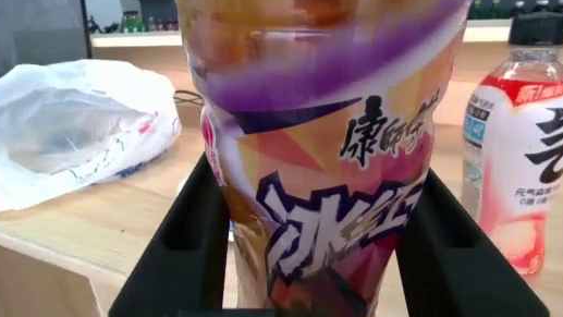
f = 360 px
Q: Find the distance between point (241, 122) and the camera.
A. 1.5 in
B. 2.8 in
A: B. 2.8 in
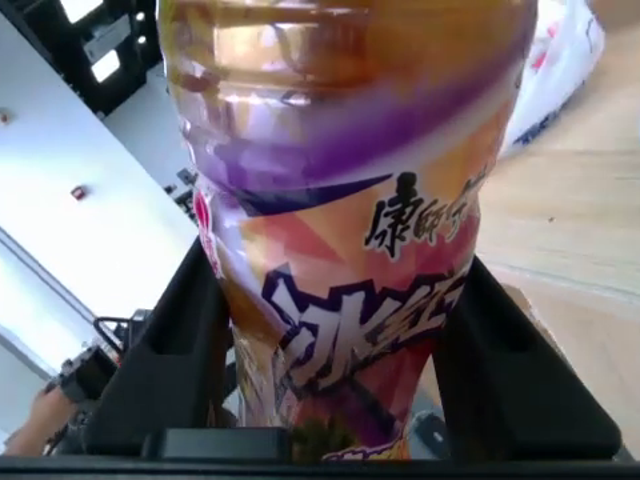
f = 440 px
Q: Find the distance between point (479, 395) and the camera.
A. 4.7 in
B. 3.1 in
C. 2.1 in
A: B. 3.1 in
